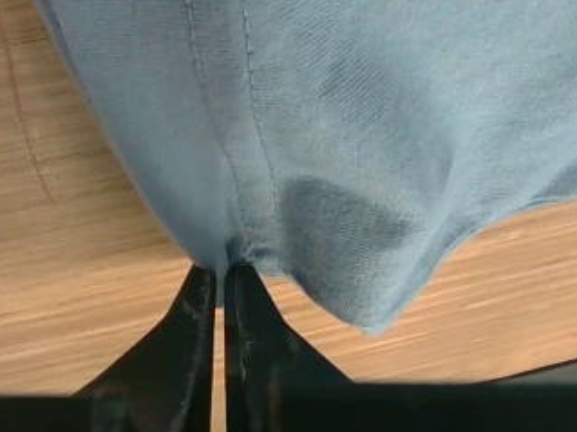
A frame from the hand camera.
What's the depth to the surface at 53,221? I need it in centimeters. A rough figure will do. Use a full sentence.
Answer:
Seen from the camera, the surface at 53,221 lies at a depth of 13 cm.
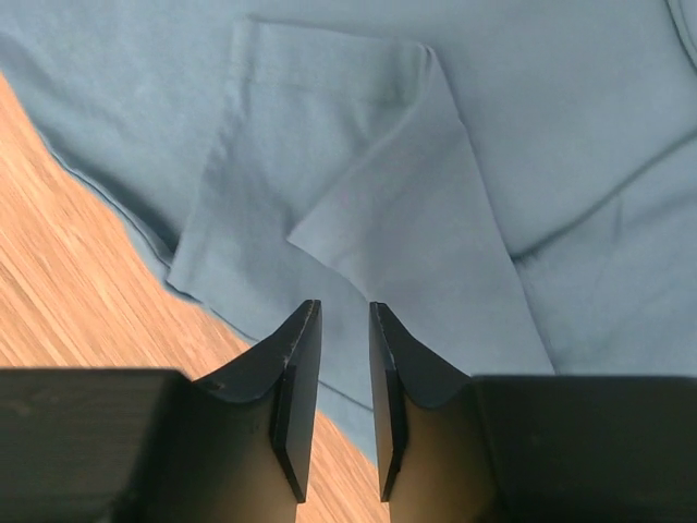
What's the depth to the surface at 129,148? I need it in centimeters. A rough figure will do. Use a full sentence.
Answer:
Seen from the camera, the surface at 129,148 lies at a depth of 19 cm.
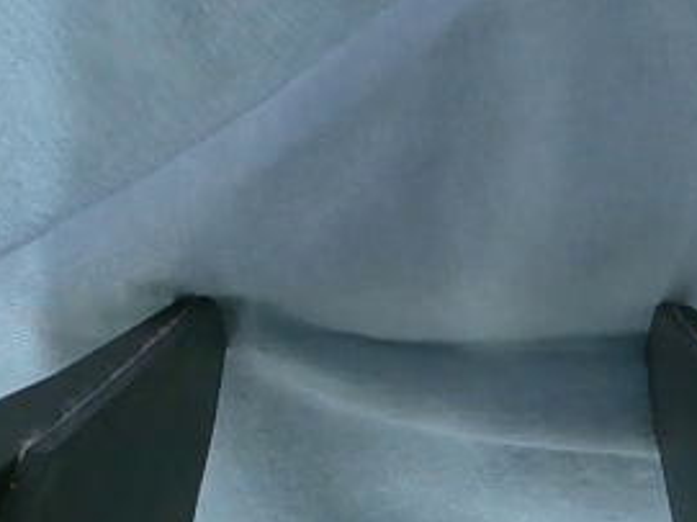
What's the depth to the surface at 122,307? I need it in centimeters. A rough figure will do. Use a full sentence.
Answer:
Seen from the camera, the surface at 122,307 lies at a depth of 15 cm.
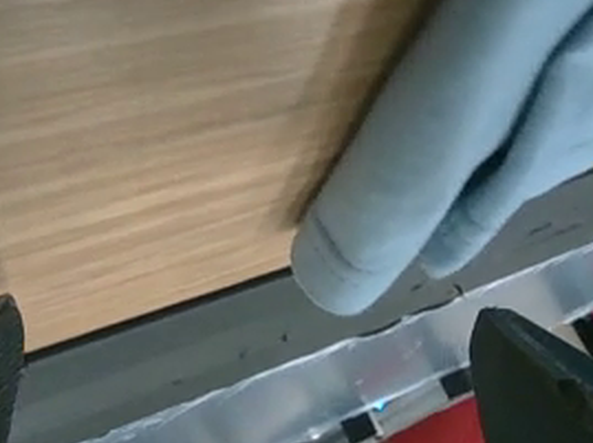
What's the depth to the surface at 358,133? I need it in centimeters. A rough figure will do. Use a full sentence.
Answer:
Seen from the camera, the surface at 358,133 lies at a depth of 16 cm.
